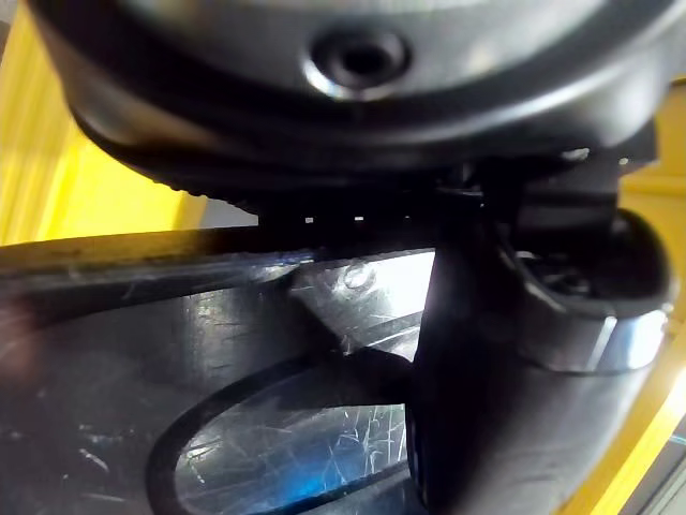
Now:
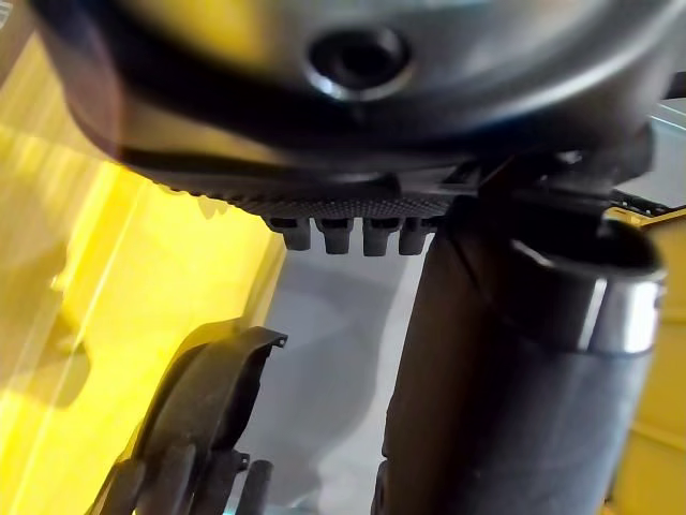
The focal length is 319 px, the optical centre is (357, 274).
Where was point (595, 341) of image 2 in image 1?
moved
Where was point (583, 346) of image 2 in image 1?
moved
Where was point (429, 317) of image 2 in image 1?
on the gripper
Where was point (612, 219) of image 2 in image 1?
on the gripper
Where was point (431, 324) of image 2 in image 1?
on the gripper
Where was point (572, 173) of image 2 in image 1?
on the gripper
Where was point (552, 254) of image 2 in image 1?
on the gripper
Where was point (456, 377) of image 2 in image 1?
on the gripper
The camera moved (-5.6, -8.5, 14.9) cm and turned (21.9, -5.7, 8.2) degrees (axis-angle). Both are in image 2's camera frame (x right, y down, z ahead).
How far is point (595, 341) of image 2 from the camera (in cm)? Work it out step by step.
Match in image 1: it moved, so can't triangulate
Depth by eye ≈ 4.6 cm
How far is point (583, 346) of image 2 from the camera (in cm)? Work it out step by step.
Match in image 1: it moved, so can't triangulate
Depth by eye ≈ 4.6 cm
